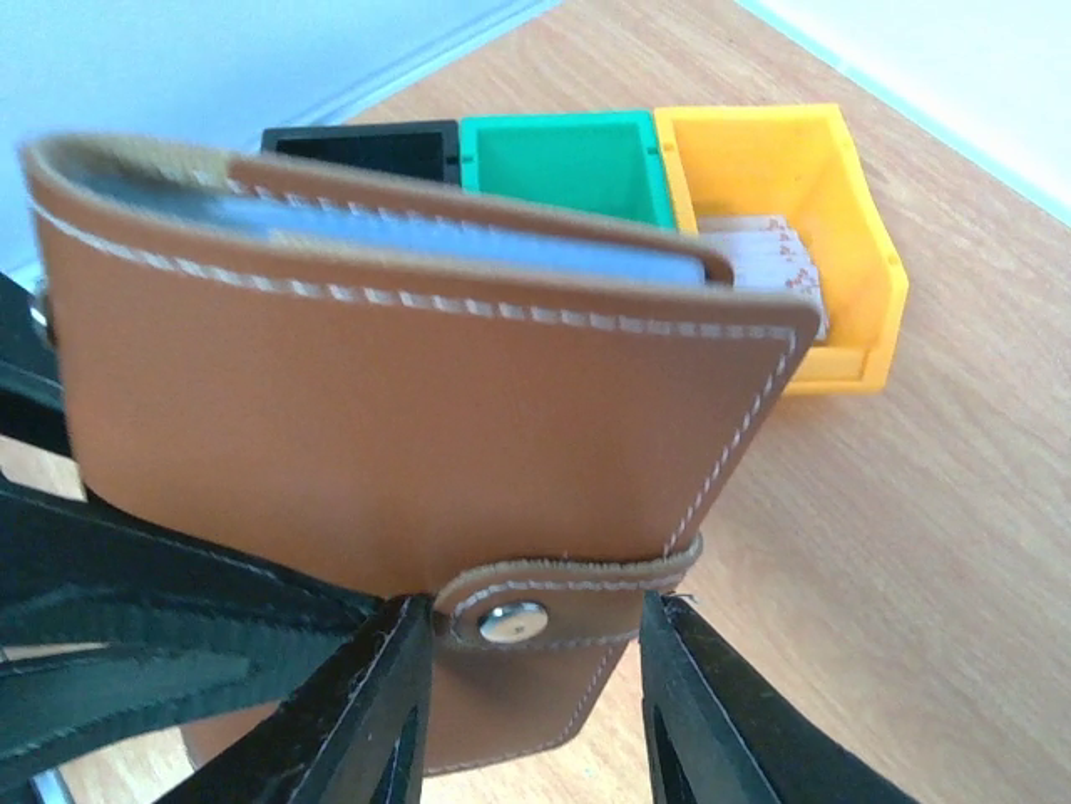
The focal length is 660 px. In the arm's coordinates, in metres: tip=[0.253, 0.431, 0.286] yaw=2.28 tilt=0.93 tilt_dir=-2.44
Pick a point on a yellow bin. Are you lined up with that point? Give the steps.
Yellow bin: at (738, 159)
Spot straight below the gripper: (535, 630)
Gap right in the image ≈ 0.134 m
Gap up in the image ≈ 0.321 m
Image right, in the arm's axes = (cos(yaw), sin(yaw)) = (cos(2.28), sin(2.28)) = (-0.651, 0.759)
Image up, in the arm's axes = (-sin(yaw), cos(yaw)) = (-0.759, -0.651)
Move = gap right * image right + gap up * image up = 0.134 * (-0.651, 0.759) + 0.321 * (-0.759, -0.651) = (-0.331, -0.107) m
Goal = tip + move = (0.253, 0.431) + (-0.331, -0.107) = (-0.078, 0.324) m
Distance to move = sqrt((-0.331)^2 + (-0.107)^2) = 0.348 m
Lined up (within 0.02 m)? 0.348 >= 0.02, so no
